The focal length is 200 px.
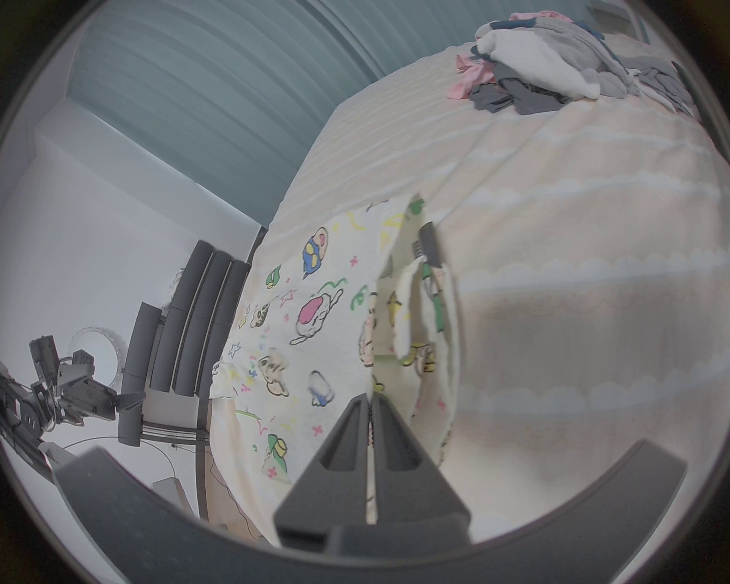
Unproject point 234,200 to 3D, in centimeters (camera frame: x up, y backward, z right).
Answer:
(83.8, -151.0, -120.4)

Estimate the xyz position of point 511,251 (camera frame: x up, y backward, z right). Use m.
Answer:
(0.028, -0.117, 0.103)

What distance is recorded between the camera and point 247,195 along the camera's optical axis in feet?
4.895

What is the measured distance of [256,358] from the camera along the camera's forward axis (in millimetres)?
178

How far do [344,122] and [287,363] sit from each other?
737mm

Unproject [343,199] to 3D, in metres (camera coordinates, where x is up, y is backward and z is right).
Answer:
(0.143, -0.287, -0.032)

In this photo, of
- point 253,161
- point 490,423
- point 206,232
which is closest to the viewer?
point 490,423

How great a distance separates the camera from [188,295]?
47.06 inches

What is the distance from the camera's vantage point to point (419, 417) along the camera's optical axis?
0.088 m

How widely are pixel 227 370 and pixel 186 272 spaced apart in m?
1.626

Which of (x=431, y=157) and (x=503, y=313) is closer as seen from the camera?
(x=503, y=313)

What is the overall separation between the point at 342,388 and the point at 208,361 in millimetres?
1672

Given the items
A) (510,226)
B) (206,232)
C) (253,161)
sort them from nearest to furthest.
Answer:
(510,226), (253,161), (206,232)

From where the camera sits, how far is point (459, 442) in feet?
0.306

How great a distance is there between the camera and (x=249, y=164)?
4.049 ft

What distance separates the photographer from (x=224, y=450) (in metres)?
0.220

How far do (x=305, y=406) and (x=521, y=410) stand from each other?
0.141m

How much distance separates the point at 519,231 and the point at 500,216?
21 mm

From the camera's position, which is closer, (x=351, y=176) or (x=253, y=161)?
(x=351, y=176)

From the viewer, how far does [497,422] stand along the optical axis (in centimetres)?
8.7

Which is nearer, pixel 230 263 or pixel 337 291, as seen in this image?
pixel 337 291

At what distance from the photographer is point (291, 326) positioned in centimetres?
16.4

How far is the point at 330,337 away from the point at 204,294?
1.714 meters
